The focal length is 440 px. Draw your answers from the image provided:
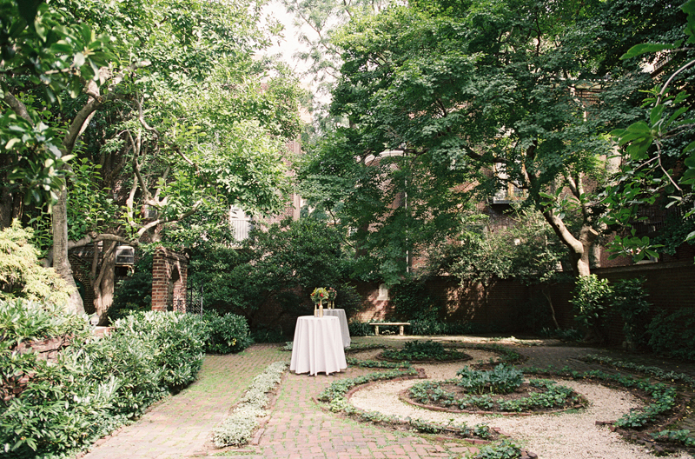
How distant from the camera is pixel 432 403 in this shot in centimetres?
680

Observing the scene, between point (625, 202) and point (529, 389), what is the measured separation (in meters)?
5.85

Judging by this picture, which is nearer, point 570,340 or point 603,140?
point 603,140

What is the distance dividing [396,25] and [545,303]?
38.9ft

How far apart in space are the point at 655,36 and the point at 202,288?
1370 cm

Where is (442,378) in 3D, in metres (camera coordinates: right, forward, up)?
(1.91, 8.88, -2.99)

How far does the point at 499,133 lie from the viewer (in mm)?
12711

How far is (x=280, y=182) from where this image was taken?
10.6m

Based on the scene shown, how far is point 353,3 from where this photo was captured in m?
23.9

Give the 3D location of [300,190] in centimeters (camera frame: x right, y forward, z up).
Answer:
(-131, 1220, 107)

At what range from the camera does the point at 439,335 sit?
58.6 ft

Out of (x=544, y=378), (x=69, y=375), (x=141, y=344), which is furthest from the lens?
(x=544, y=378)

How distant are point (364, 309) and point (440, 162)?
1017 centimetres

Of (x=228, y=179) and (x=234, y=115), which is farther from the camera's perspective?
(x=234, y=115)

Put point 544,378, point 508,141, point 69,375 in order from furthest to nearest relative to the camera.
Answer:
point 508,141, point 544,378, point 69,375

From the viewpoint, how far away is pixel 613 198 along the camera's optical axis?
2707mm

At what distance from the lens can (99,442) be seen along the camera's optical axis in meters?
5.05

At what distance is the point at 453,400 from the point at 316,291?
17.0 feet

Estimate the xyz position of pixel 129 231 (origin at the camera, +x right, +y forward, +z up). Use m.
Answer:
(-4.63, 9.41, -0.05)

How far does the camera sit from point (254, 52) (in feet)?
45.2

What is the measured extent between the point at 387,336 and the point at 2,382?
14.2 m

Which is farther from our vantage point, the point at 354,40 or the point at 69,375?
the point at 354,40

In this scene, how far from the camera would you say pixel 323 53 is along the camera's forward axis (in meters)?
24.2
